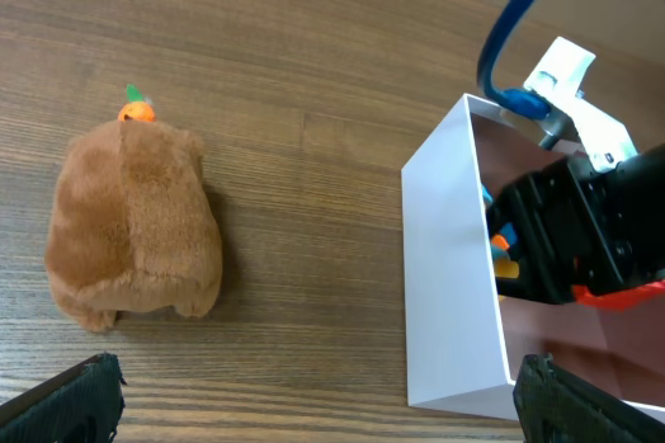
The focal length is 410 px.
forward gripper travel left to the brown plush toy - 83 mm
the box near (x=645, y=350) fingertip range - 317 mm
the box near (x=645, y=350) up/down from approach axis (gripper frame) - 138 mm down
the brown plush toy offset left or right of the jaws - 78 mm left
